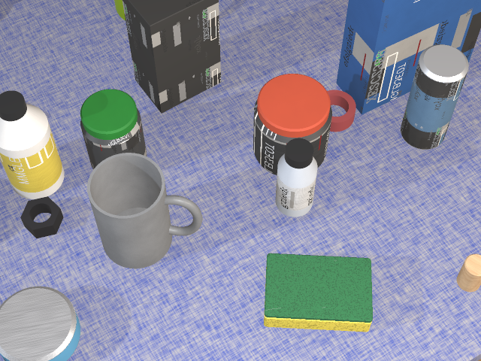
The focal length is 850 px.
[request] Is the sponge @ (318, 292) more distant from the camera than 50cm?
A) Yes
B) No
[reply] A
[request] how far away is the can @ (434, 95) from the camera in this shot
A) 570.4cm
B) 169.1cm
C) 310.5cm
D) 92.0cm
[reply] D
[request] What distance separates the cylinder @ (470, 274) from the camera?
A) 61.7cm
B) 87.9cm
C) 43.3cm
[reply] B
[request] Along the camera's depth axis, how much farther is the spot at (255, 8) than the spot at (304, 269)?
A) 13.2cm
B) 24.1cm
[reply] B
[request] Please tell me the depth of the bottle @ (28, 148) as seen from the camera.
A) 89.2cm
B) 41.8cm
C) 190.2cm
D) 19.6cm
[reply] A
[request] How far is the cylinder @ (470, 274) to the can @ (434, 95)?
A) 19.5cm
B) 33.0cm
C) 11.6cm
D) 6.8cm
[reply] A
